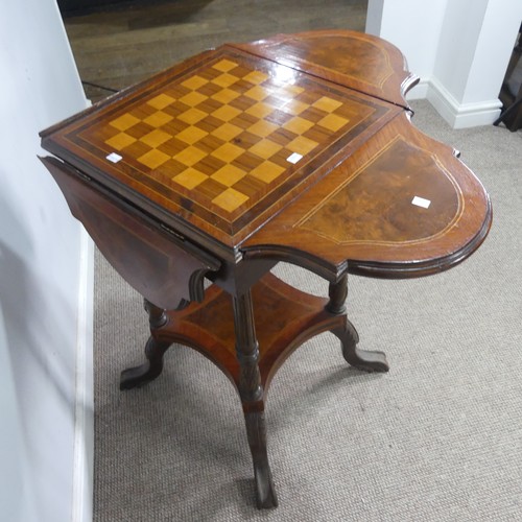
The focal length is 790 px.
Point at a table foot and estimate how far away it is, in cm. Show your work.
Position in the image: (260, 460)
Endpoints: (253, 412), (267, 507)
Size in pixels = √((267 - 253)² + (507 - 412)²) = 96 px
Real size ≈ 20.4 cm
Depth = focal length · real size / size in pixels = 790 · 20.4 / 96 = 167.9 cm
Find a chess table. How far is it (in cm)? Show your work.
Position in the image: (266, 198)
Endpoints: (91, 232), (463, 165)
Size in pixels = √((463 - 91)² + (232 - 165)²) = 378 px
Real size ≈ 68.2 cm
Depth = focal length · real size / size in pixels = 790 · 68.2 / 378 = 142.5 cm
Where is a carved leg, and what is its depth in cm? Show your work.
Position in the image: (254, 400)
Endpoints: (241, 295), (266, 506)
Size in pixels = √((266 - 241)² + (506 - 295)²) = 212 px
Real size ≈ 43.3 cm
Depth = focal length · real size / size in pixels = 790 · 43.3 / 212 = 161.4 cm
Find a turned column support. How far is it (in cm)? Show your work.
Position in the image: (337, 295)
Endpoints: (334, 313), (345, 274)
Size in pixels = √((345 - 334)² + (313 - 274)²) = 41 px
Real size ≈ 9.0 cm
Depth = focal length · real size / size in pixels = 790 · 9.0 / 41 = 173.4 cm
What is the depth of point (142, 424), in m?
1.868
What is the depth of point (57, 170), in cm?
145.6
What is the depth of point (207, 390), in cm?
192.8
